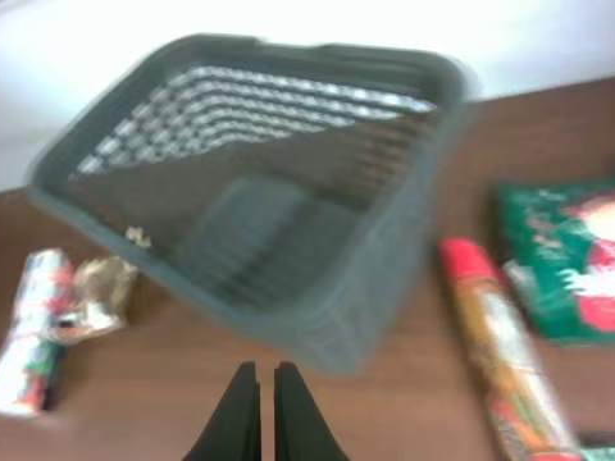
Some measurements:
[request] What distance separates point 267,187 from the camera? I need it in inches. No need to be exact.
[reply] From the lens, point 267,187 is about 27 inches away.
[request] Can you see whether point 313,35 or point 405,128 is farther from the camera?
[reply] Given point 313,35 and point 405,128, the farther one from the lens is point 313,35.
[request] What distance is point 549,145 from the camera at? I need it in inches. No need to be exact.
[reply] From the viewpoint of this photo, point 549,145 is 25 inches away.
